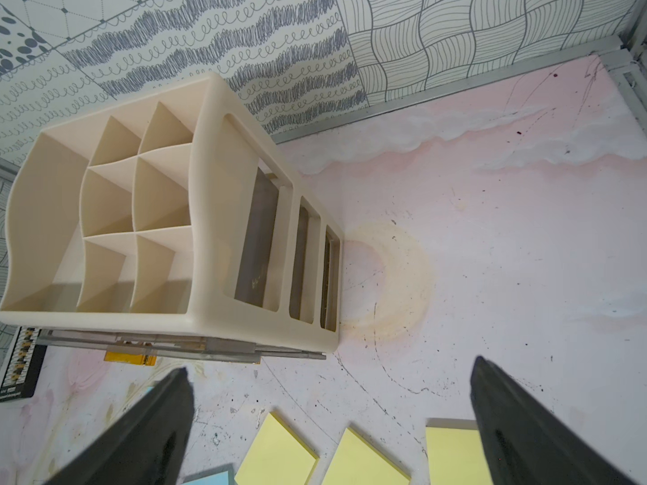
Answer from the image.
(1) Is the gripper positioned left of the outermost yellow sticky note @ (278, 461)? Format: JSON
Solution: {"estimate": false}
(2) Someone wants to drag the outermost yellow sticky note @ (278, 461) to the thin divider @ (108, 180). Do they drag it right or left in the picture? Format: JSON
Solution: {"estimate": "left"}
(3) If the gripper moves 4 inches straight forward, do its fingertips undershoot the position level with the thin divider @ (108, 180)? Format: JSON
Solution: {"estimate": true}
